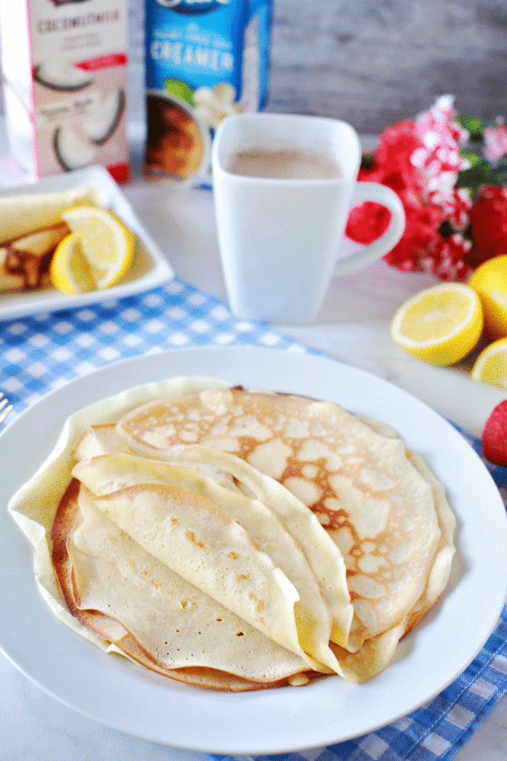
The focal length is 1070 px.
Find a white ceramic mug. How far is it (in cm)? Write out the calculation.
Pixel: (290, 214)
Opposite edges: (283, 322), (295, 115)
Size in pixels = √((295 − 283)² + (322 − 115)²) = 207 px
Real size ≈ 11.0 cm
Depth = focal length × real size ÷ size in pixels = 1070 × 11.0 ÷ 207 = 56.9 cm
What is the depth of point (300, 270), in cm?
56.9
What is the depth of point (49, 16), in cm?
61.3
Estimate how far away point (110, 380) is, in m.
0.51
